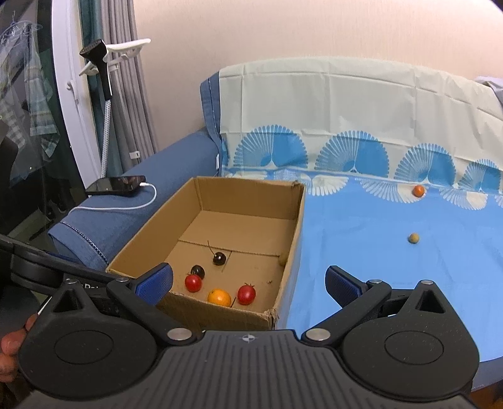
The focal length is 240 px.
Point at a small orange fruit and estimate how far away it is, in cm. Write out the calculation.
Location: (219, 297)
Edges: (208, 293), (231, 300)
Span in the image = sqrt((231 - 208)^2 + (300 - 293)^2) = 24 px
Physical span: about 3.8 cm
Depth = focal length * physical span / span in the image = 240 * 3.8 / 24 = 38.0 cm
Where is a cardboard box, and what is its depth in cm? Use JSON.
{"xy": [250, 220], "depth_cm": 58.3}
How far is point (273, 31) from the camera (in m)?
0.74
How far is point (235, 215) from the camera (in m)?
0.60
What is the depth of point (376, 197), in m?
0.66
